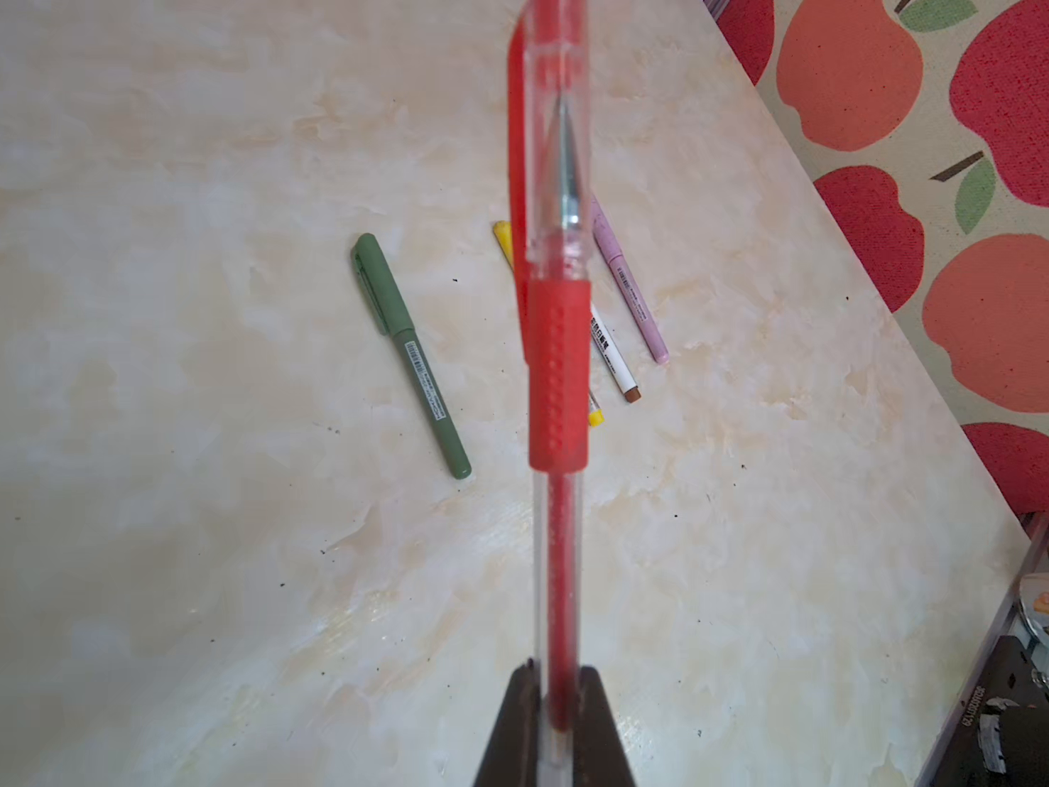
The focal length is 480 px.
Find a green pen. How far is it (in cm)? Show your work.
Pixel: (371, 264)
Edge pixels: (358, 237), (460, 479)
Span in pixels = √((460 - 358)² + (479 - 237)²) = 263 px
True span ≈ 13.7 cm
Depth = focal length · true span / span in pixels = 480 · 13.7 / 263 = 25.0 cm
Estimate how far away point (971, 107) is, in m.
0.490
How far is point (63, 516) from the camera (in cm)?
18.1
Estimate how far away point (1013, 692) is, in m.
0.384
